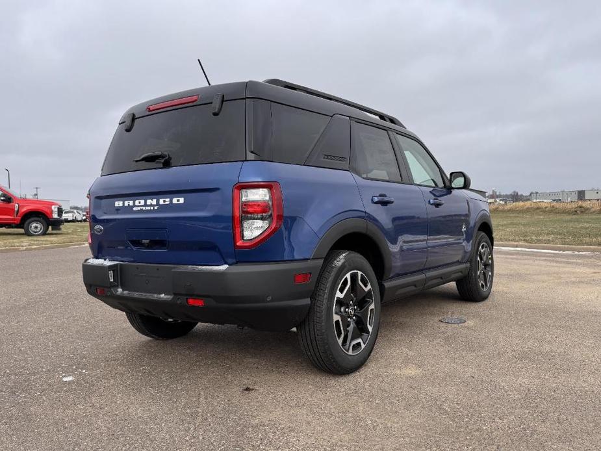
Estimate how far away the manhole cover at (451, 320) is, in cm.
482.4
